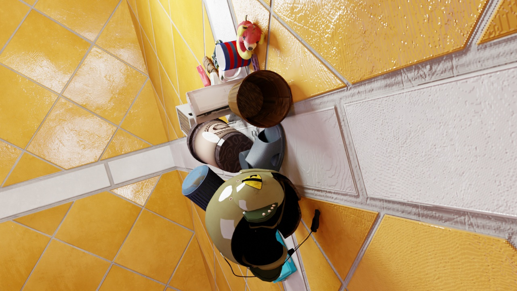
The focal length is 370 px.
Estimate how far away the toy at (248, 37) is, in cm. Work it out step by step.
Endpoints: (259, 27), (238, 54)
Real size ≈ 8.6 cm
Apparent size = √((259 − 238)² + (54 − 27)²) = 34 px
Depth = focal length × real size ÷ apparent size = 370 × 8.6 ÷ 34 = 93.6 cm
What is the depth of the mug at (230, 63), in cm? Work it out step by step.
Endpoints: (232, 40), (232, 80)
Real size ≈ 11.0 cm
Apparent size = 80 − 40 = 40 px
Depth = focal length × real size ÷ apparent size = 370 × 11.0 ÷ 40 = 101.8 cm
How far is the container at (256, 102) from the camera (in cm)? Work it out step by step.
Endpoints: (227, 98), (292, 98)
Real size ≈ 16.2 cm
Apparent size = 292 − 227 = 65 px
Depth = focal length × real size ÷ apparent size = 370 × 16.2 ÷ 65 = 92.2 cm
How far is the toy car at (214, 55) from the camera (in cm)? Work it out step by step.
Endpoints: (219, 39), (215, 67)
Real size ≈ 9.1 cm
Apparent size = √((219 − 215)² + (67 − 39)²) = 28 px
Depth = focal length × real size ÷ apparent size = 370 × 9.1 ÷ 28 = 120.2 cm
